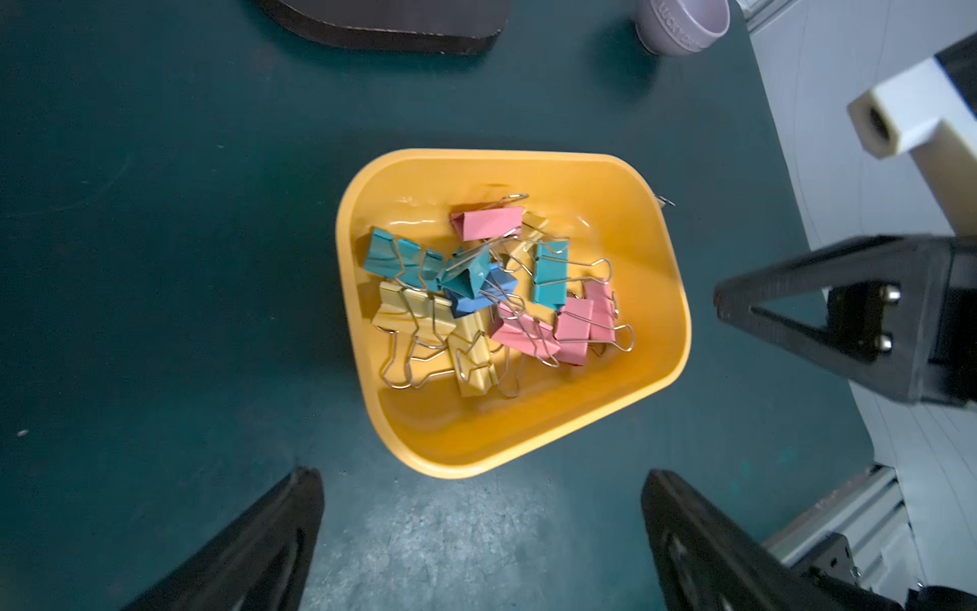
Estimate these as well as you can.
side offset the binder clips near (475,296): Left by 0.6 centimetres.
